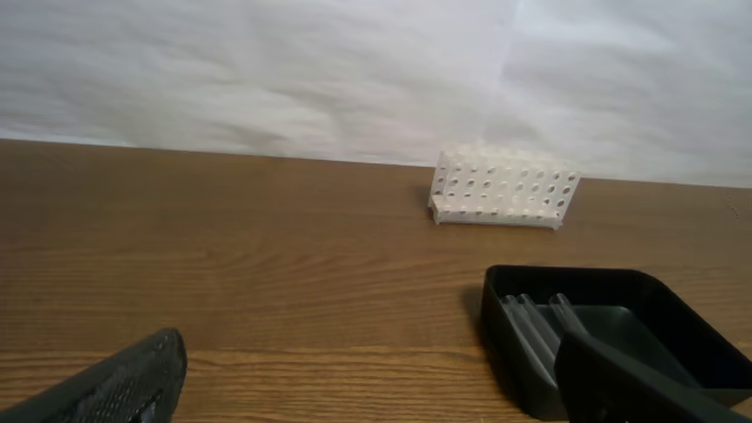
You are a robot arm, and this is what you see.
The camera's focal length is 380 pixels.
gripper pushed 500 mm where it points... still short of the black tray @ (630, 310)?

No

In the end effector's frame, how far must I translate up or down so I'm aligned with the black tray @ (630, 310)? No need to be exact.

184 mm down

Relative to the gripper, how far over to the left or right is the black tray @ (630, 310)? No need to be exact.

258 mm right

